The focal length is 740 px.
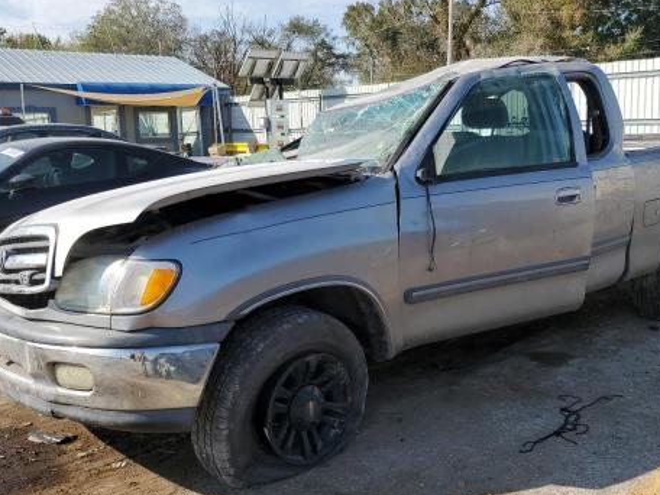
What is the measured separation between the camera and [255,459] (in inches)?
127

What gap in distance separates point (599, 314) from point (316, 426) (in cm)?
327

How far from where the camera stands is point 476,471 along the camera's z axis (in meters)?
3.34

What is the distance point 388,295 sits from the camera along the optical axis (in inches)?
140

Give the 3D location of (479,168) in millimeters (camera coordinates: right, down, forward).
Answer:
(811, -426, 3972)

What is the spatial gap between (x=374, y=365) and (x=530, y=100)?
1906 millimetres

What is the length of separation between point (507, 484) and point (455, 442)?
1.52 feet

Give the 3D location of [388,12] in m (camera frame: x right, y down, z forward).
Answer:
(3.20, -12.76, 40.38)

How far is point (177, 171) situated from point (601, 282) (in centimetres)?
528

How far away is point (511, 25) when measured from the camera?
34993 mm

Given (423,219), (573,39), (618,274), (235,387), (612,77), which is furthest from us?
(573,39)

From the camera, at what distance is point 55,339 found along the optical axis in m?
3.05

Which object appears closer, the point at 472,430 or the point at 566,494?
the point at 566,494

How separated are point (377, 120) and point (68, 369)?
2172mm

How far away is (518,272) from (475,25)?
114ft

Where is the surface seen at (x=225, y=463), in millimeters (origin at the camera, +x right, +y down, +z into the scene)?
(-443, 916, 3126)

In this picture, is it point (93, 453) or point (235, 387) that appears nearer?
point (235, 387)

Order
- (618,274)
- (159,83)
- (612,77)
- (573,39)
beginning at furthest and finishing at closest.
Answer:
1. (573,39)
2. (159,83)
3. (612,77)
4. (618,274)

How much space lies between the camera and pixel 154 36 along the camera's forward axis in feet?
171

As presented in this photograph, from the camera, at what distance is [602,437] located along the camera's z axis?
3611 mm

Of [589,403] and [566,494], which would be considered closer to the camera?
[566,494]

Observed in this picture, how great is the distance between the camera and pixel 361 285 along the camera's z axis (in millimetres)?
3437

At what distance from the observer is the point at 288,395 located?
324 centimetres
